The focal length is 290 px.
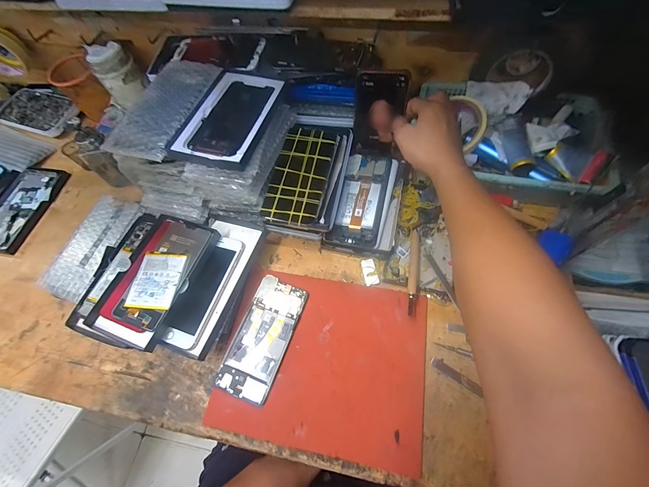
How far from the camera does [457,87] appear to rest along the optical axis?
1.528 ft

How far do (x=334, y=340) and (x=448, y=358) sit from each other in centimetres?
14.5

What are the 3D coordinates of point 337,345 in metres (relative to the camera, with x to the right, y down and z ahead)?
(0.017, 0.133, 0.375)

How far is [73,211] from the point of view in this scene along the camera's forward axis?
1.691 ft

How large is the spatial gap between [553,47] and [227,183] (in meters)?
0.467

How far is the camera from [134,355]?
0.391 m

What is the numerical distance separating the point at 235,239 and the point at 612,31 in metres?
0.553

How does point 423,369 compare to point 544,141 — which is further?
point 544,141

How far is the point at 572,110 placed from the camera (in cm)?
43.8

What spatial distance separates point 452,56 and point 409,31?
7.8 cm

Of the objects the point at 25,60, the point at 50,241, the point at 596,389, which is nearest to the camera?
the point at 596,389

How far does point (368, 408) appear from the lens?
33.9 centimetres

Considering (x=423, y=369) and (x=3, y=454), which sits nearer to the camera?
(x=423, y=369)

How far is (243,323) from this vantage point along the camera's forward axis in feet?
1.289

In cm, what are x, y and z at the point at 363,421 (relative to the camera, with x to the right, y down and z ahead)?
(4.5, 20.7, 33.4)

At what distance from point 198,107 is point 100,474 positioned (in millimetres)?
1124

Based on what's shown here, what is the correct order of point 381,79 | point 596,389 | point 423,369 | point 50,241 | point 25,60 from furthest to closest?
1. point 25,60
2. point 50,241
3. point 381,79
4. point 423,369
5. point 596,389

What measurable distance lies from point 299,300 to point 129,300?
22.1 cm

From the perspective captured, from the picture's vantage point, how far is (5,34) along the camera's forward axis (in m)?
0.519

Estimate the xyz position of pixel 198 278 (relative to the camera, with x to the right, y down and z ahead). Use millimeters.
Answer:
(-172, 49, 392)

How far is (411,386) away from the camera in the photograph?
349 mm

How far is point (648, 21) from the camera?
323mm

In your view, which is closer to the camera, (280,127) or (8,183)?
(280,127)
